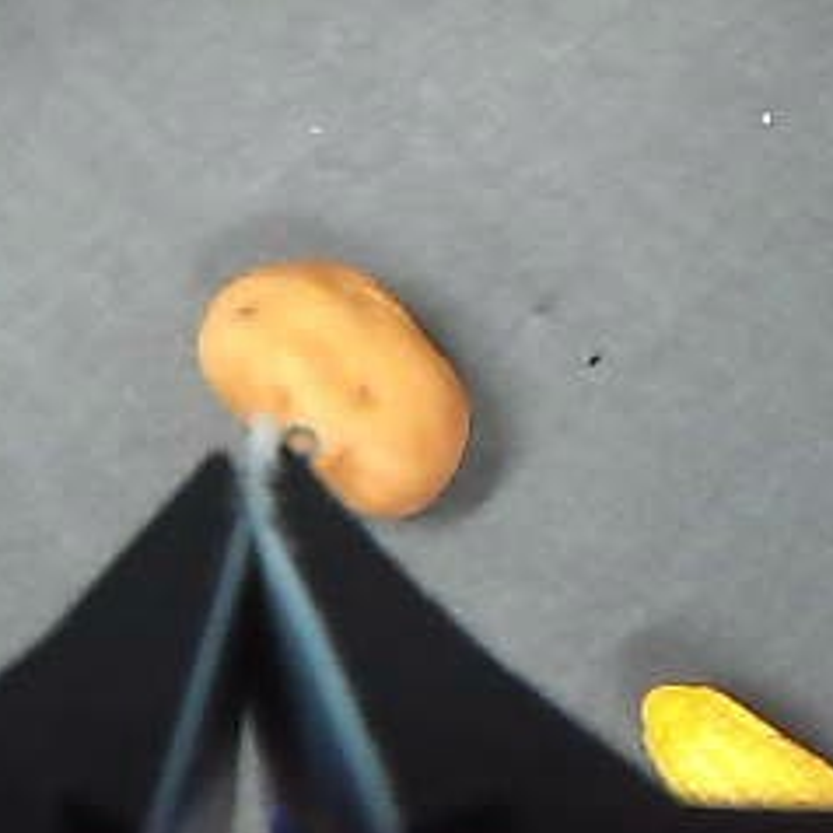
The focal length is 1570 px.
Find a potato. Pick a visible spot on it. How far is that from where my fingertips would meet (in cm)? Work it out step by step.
Where the fingertips would meet: at (257, 488), depth ≈ 13.4 cm
Potato: at (313, 348), depth ≈ 47.1 cm
Ahead = object depth − fingertip depth = 47.1 − 13.4 = 33.7 cm
Right of the fingertips ≈ 1.6 cm
Down from the fingertips ≈ 2.3 cm
Straight-line distance = √(ahead² + right² + down²) = √(33.7² + 1.6² + 2.3²) = 33.8 cm
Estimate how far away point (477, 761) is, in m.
0.08
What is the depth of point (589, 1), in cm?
58.7
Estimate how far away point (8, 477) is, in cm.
50.6
